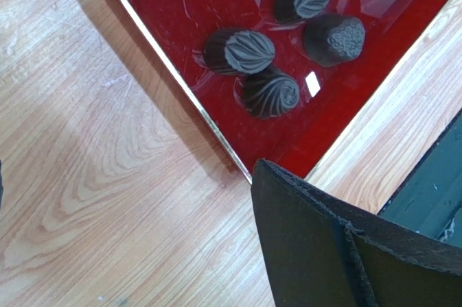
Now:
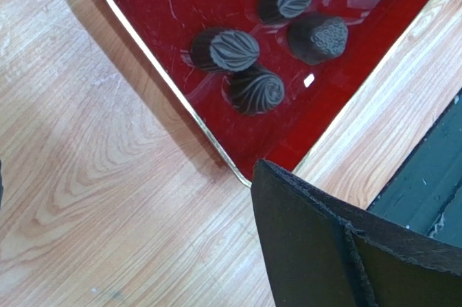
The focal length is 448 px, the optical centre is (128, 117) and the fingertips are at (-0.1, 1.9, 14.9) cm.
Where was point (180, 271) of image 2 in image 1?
[189, 279]
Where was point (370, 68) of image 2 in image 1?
[386, 71]
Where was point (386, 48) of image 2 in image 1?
[403, 51]
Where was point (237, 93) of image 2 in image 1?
[250, 96]
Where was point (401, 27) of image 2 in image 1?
[418, 28]
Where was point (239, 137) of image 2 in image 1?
[252, 141]
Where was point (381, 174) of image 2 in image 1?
[392, 178]
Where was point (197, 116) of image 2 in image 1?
[209, 119]
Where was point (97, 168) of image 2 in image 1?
[106, 173]
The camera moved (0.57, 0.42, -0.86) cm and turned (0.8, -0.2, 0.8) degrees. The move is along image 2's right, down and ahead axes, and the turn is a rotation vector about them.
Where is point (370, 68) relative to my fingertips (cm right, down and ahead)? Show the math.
Match in image 1: (386, 71)
Lens distortion: small
Without the rotation = (386, 71) rotated by (-0.8, 0.2, -0.8) degrees = (387, 74)
Parallax in x = 387 - 370 = 17 px
Pixels from centre = 387 - 128 = 259 px
Depth = (focal length · move right - pixels from centre · move ahead) / parallax = (448 · 0.57 - 259 · (-0.86)) / 17 = (255.36 - (-222.74)) / 17 = 478.1 / 17 = 28.1 cm
Right of the camera = (x - centre x) · depth / focal length = (370 - 128) · 28.1 / 448 = 15.2 cm
Down from the camera = (y - centre y) · depth / focal length = (68 - 117) · 28.1 / 448 = -3.1 cm
From the fingertips = (right, down, depth) - fingertips = (15.2, -3.1, 28.1) - (-0.1, 1.9, 14.9) = (15.3, -5.0, 13.2) cm
If I closed now, would that point be between the fingertips? no
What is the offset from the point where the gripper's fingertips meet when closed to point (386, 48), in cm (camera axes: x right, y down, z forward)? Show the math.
Match in image 1: (403, 51)
Lens distortion: small
Without the rotation = (403, 51) rotated by (-0.8, 0.2, -0.8) degrees = (404, 53)
Parallax in x = 404 - 386 = 18 px
Pixels from centre = 404 - 128 = 276 px
Depth = (focal length · move right - pixels from centre · move ahead) / parallax = (448 · 0.57 - 276 · (-0.86)) / 18 = (255.36 - (-237.36)) / 18 = 492.72 / 18 = 27.4 cm
Right of the camera ≈ 16.0 cm
Down from the camera ≈ -4.2 cm
From the fingertips = (right, down, depth) - fingertips = (16.0, -4.2, 27.4) - (-0.1, 1.9, 14.9) = (16.1, -6.1, 12.5) cm
If I closed now, would that point be between the fingertips? no
